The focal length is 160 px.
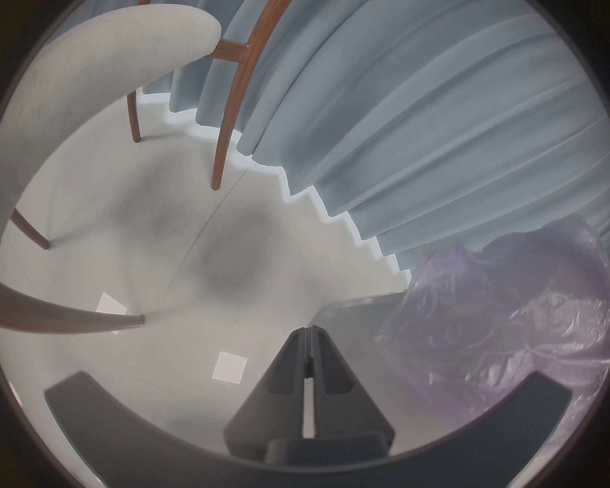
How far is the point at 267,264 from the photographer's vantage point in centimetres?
49.0

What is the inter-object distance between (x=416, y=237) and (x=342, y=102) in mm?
614

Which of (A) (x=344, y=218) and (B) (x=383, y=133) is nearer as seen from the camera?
(B) (x=383, y=133)

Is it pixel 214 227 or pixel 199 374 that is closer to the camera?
pixel 199 374

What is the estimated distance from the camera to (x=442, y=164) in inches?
16.42

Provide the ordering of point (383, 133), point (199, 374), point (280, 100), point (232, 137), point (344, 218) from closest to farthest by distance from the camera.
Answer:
point (199, 374)
point (280, 100)
point (383, 133)
point (232, 137)
point (344, 218)

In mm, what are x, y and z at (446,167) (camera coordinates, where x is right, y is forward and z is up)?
(472, 412, 255)

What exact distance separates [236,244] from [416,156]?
0.576 metres

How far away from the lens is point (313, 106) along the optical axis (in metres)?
0.377

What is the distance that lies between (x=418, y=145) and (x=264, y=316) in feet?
2.132

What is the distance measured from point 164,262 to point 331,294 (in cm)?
53.4

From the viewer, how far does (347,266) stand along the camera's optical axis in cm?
68.6

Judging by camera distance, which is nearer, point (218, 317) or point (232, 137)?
point (218, 317)

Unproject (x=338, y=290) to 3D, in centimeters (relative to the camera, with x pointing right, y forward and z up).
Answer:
(13.0, 61.5, -17.5)

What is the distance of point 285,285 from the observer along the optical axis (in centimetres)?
50.1

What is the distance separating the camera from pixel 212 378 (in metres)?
0.298

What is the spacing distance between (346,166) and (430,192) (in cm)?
31.9

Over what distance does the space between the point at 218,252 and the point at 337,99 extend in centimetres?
54.5

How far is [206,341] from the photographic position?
1.075 ft

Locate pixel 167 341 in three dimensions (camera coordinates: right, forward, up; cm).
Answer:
(-31.5, 27.6, -22.3)

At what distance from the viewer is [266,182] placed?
58.5 cm

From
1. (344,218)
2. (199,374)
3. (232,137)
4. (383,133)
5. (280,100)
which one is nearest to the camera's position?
(199,374)

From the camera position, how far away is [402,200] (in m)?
0.564
